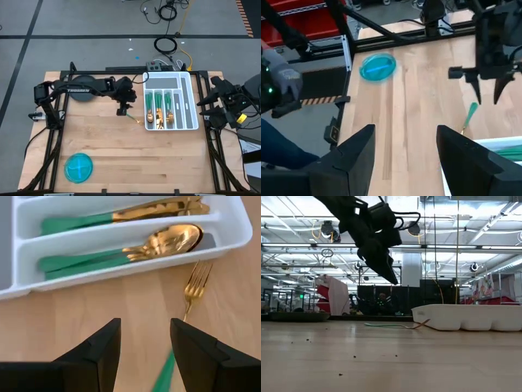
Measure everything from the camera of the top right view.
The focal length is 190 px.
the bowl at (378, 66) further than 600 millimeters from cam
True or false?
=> True
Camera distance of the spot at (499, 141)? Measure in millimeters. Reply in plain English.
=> The distance from the camera to the spot at (499, 141) is 491 millimeters.
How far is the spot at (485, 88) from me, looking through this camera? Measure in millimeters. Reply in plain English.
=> The distance from the camera to the spot at (485, 88) is 638 millimeters.
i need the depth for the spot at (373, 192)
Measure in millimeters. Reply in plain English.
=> The spot at (373, 192) appears at a camera distance of 518 millimeters.
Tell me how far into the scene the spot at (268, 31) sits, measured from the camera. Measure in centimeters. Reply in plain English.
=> The depth of the spot at (268, 31) is 202.5 centimeters.
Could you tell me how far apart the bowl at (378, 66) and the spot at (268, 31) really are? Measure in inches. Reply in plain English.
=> The actual distance between the bowl at (378, 66) and the spot at (268, 31) is close to 72.4 inches.
